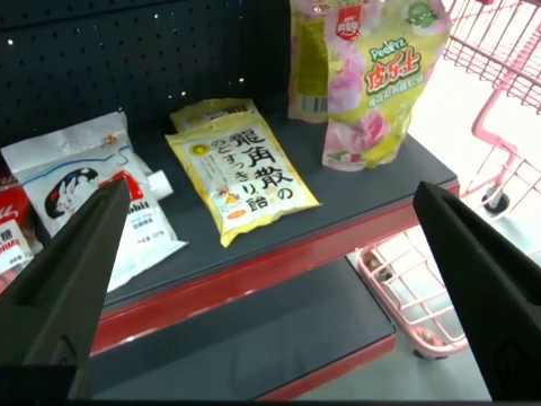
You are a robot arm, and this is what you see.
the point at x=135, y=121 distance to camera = 552 mm.
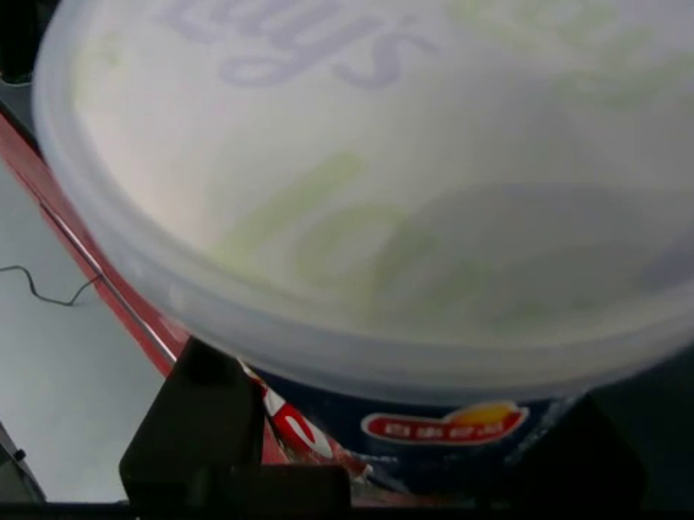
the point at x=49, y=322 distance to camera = 1332 mm.
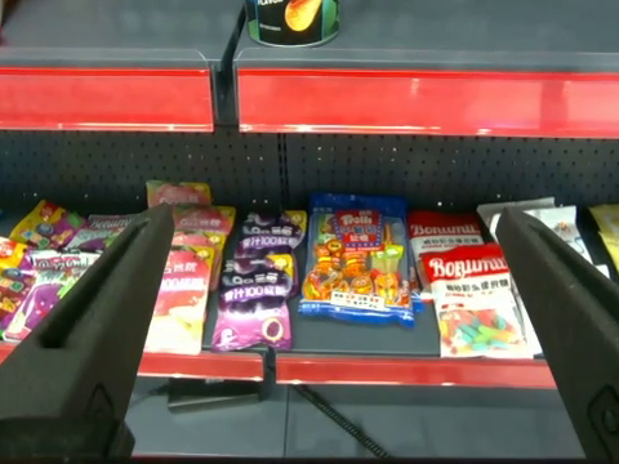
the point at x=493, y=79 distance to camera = 266 mm.
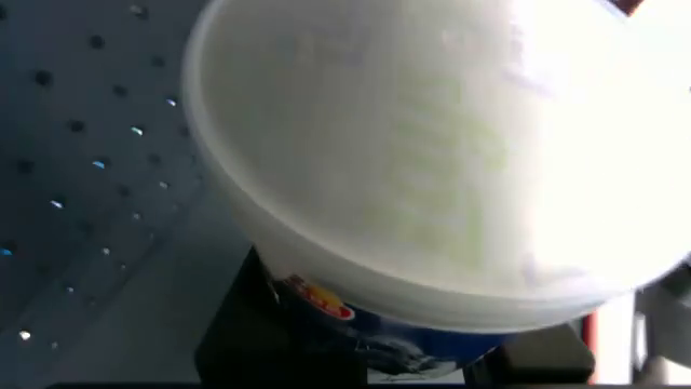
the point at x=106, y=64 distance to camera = 160 mm.
